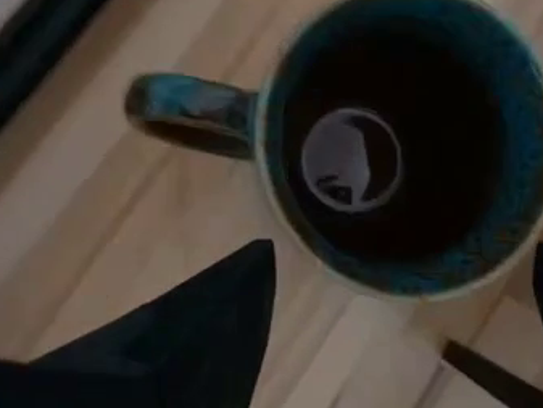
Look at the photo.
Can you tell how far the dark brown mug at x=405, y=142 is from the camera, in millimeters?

Looks like 253 millimeters.

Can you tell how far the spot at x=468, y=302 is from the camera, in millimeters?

Looks like 269 millimeters.

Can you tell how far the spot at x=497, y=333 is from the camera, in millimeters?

Looks like 270 millimeters.

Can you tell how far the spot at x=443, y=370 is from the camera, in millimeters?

Looks like 269 millimeters.

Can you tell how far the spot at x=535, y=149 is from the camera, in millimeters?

Looks like 163 millimeters.

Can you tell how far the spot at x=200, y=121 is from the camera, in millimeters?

Looks like 160 millimeters.

